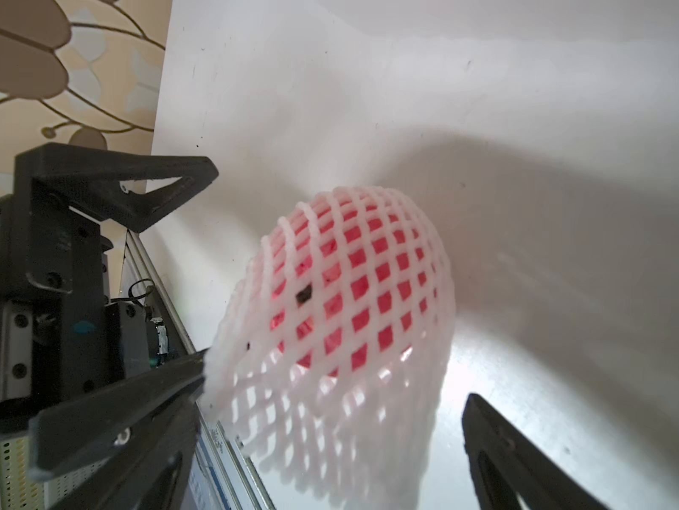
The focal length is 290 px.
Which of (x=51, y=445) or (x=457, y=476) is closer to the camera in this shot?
(x=51, y=445)

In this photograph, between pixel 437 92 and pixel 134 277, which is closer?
pixel 437 92

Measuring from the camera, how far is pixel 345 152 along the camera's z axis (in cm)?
17.7

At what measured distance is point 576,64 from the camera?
10.8cm

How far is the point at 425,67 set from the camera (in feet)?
0.471

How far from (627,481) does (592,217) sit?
86 mm

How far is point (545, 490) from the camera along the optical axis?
0.213ft

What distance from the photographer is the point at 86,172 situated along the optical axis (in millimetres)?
140

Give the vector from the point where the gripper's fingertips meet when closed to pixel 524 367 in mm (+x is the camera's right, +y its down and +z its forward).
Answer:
(81, -6, 28)

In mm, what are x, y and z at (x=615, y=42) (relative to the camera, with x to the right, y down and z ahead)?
(94, -68, 102)

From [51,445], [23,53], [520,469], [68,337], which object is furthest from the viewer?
[23,53]

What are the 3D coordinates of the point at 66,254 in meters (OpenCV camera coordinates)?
(-0.138, 0.000, 0.136)

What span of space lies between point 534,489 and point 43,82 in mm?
697

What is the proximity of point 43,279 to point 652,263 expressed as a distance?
23.9cm

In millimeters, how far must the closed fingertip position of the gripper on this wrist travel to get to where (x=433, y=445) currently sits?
85

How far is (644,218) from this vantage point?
0.100 m

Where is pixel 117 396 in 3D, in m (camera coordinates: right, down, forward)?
(-0.092, 0.054, 0.114)

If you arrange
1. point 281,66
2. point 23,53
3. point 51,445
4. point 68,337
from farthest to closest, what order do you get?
point 23,53, point 281,66, point 68,337, point 51,445

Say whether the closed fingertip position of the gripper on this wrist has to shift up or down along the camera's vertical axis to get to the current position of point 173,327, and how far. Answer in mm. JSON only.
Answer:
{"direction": "down", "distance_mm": 44}

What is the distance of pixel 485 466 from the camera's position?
0.089 m

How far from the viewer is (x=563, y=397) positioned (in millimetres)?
116

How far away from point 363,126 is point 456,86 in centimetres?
5.2

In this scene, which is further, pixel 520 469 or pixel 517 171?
pixel 517 171

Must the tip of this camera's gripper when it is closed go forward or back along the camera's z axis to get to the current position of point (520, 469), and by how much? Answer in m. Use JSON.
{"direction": "back", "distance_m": 0.024}

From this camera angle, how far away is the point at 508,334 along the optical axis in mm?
127

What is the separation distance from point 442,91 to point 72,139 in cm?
63.4

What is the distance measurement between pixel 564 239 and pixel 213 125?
313 millimetres
